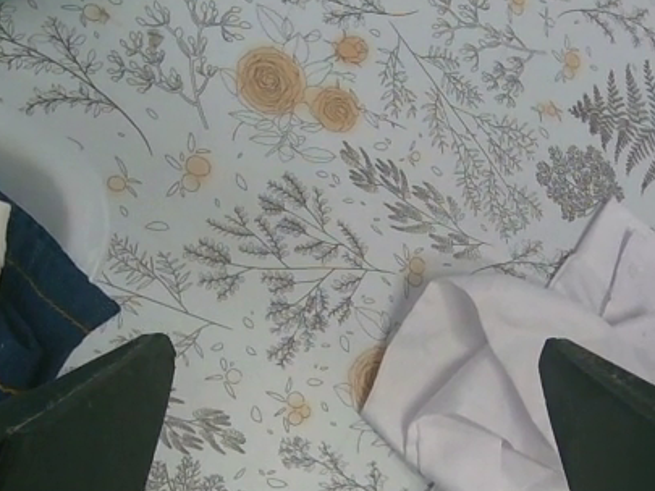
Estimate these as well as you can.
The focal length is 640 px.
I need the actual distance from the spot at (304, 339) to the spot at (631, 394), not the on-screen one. It comes to 10.2 inches.
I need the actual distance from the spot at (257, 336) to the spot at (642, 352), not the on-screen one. It comes to 10.8 inches.
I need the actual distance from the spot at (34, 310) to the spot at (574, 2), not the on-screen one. It comes to 16.2 inches.
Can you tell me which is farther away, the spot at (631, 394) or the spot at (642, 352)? The spot at (642, 352) sits farther back.
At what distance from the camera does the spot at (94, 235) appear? Around 8.8 inches.
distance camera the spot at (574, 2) 17.6 inches, roughly.
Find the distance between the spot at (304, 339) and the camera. Approximately 13.9 inches.
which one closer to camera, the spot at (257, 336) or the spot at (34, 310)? It's the spot at (34, 310).
